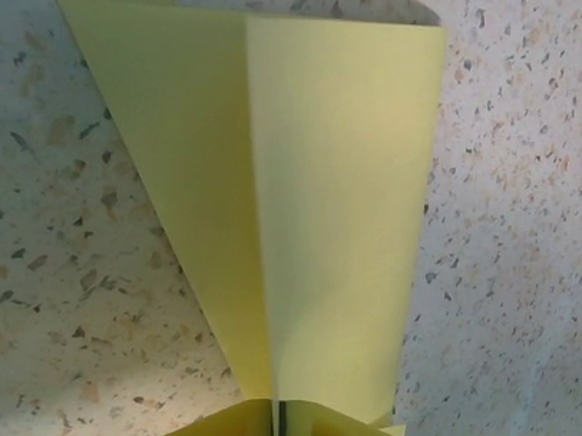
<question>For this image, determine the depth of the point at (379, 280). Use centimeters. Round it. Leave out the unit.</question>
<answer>14</answer>
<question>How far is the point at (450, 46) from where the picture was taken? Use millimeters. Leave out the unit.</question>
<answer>128</answer>
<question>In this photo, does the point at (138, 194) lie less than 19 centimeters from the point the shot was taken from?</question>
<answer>yes</answer>
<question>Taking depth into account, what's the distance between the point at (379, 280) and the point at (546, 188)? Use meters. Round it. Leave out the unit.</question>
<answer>0.07</answer>
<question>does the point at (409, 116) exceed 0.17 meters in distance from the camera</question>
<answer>no</answer>
